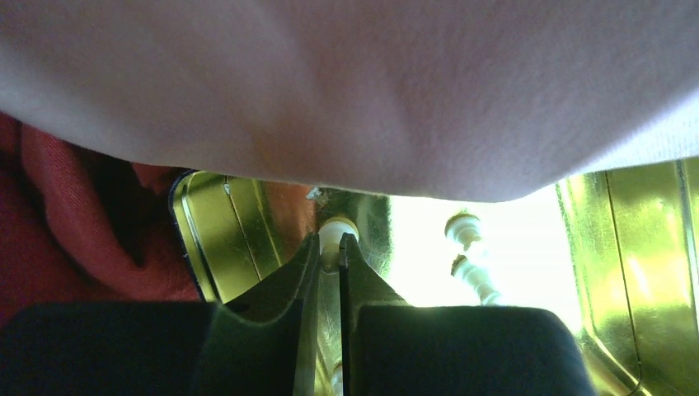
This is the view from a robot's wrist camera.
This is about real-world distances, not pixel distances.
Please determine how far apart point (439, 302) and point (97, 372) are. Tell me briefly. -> Around 0.164 m, point to point.
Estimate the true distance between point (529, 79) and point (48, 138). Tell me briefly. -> About 0.137 m apart.
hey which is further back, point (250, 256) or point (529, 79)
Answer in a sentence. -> Point (250, 256) is farther.
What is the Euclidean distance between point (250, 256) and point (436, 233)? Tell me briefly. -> About 0.091 m, straight-line.
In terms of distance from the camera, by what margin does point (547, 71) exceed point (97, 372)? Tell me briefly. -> 0.049 m.
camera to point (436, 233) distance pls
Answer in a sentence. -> The depth is 0.168 m.
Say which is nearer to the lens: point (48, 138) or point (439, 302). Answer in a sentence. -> Point (48, 138) is nearer.
